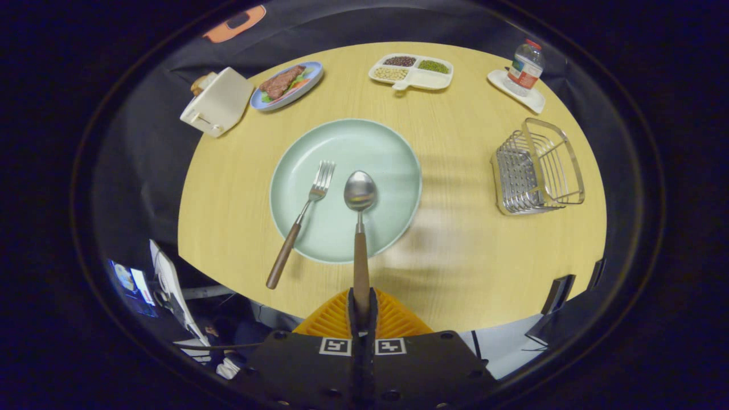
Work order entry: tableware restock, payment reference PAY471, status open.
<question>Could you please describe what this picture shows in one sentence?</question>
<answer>A wide-angle view from a gripper shows a light wooden table set with a plate, cutlery, dishes of food, a bottle and a wire basket.</answer>
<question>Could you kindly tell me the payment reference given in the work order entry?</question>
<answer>PAY471</answer>
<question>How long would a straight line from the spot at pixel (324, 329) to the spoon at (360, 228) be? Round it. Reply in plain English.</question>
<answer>Estimated: 5 inches.</answer>
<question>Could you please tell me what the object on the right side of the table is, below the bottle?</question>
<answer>A metal wire basket</answer>
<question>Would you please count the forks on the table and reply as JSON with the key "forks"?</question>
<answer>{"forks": 1}</answer>
